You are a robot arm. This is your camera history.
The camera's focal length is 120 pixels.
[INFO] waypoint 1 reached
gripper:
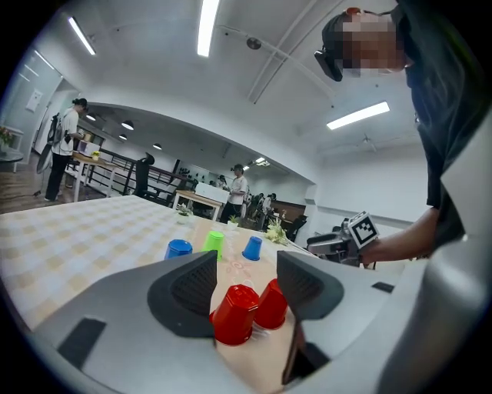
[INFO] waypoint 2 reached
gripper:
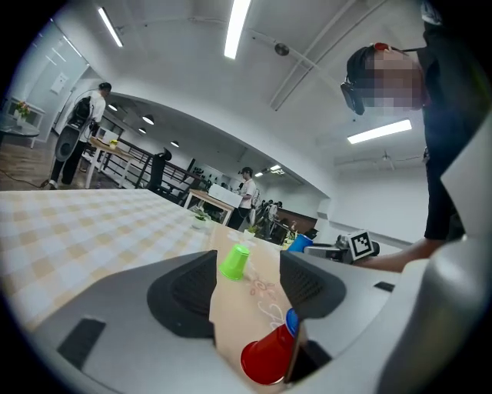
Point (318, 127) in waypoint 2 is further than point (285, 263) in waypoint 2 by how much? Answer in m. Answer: 2.43
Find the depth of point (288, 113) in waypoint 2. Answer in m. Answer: 2.56
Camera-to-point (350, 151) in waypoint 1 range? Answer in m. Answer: 2.55
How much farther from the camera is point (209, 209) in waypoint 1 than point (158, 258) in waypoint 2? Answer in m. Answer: 3.23
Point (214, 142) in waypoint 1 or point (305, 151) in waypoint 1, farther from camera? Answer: point (214, 142) in waypoint 1
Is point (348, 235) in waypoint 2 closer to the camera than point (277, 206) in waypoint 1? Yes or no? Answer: yes
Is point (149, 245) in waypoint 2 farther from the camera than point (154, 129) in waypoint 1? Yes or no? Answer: no
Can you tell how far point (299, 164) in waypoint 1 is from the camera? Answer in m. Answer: 3.12
